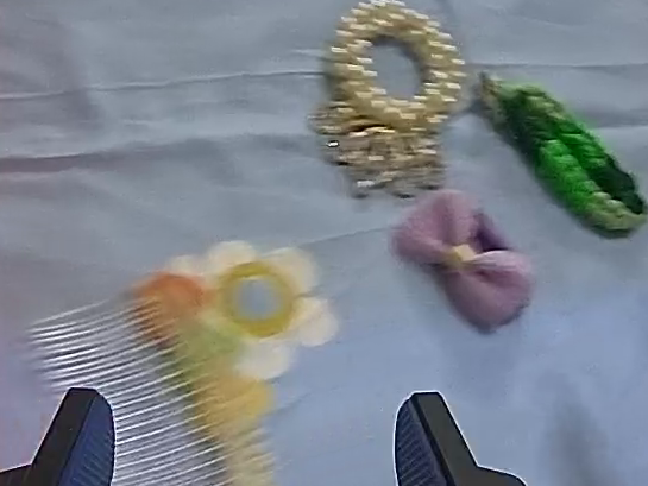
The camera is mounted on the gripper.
From end to end, how long is the purple bow?

2.0 in

